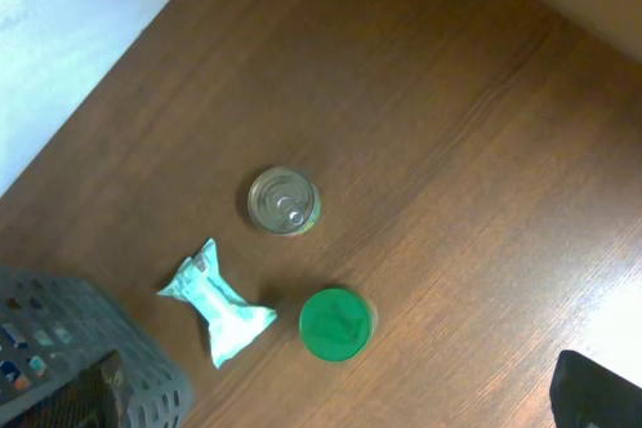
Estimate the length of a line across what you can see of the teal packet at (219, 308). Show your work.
Actual span ~ 11.4 cm
Opposite edges: (182, 265), (249, 343)
Span in pixels = sqrt((249 - 182)**2 + (343 - 265)**2) = 103 px
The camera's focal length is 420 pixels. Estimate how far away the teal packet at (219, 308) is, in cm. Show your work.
Distance = focal length * actual span / span in pixels = 420 * 11.4 / 103 = 46.5 cm
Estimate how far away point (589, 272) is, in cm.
42.9
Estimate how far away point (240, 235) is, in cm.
49.3
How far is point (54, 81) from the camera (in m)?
0.505
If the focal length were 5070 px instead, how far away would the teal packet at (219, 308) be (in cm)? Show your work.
Distance = focal length * actual span / span in pixels = 5070 * 11.4 / 103 = 561.1 cm
